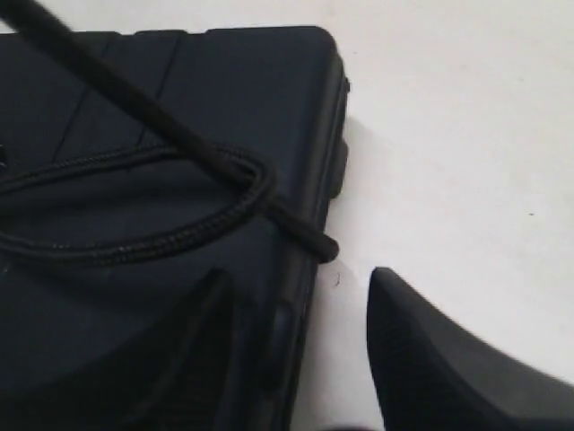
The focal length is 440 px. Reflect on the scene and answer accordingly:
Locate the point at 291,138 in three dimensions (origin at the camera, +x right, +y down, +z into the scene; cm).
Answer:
(0.2, -2.1, 16.1)

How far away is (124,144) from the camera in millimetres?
178

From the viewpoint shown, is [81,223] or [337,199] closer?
[81,223]

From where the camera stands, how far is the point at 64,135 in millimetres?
188

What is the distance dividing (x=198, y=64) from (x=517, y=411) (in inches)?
6.66

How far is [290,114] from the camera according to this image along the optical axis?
0.546ft

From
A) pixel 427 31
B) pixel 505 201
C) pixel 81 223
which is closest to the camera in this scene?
pixel 81 223

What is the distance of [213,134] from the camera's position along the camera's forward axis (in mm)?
170

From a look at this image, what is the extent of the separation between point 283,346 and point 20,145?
0.144 meters

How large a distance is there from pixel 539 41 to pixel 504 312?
6.02 inches

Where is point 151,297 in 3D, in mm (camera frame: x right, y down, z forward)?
(-45, 33, 148)

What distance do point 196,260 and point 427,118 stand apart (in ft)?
0.499

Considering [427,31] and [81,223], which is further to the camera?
[427,31]

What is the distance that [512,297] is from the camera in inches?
7.42

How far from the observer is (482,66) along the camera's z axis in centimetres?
24.5

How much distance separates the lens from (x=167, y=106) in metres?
0.183

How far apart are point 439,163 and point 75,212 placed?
16.8cm

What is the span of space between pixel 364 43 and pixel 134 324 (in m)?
0.210

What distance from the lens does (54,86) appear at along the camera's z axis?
20.3 centimetres

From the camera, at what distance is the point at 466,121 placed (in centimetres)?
23.2

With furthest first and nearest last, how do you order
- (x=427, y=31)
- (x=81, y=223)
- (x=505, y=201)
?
(x=427, y=31), (x=505, y=201), (x=81, y=223)

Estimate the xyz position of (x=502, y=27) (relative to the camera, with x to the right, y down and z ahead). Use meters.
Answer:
(0.123, -0.097, 0.254)

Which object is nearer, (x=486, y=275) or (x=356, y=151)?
(x=486, y=275)
